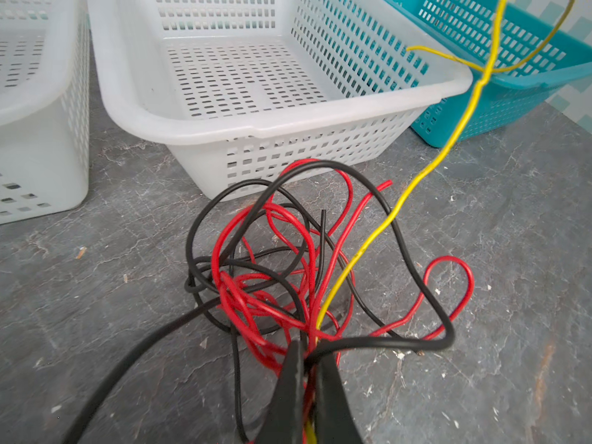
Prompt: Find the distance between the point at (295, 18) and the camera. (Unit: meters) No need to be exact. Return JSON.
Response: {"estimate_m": 0.37}

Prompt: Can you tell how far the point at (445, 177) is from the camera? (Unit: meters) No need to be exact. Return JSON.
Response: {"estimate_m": 0.29}

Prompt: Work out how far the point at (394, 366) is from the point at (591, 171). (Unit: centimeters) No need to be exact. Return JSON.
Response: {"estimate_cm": 43}

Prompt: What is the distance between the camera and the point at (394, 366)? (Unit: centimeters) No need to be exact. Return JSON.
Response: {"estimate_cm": 17}

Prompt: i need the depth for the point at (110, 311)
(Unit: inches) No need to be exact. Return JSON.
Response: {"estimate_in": 7}

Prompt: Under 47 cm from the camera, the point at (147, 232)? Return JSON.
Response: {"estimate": true}

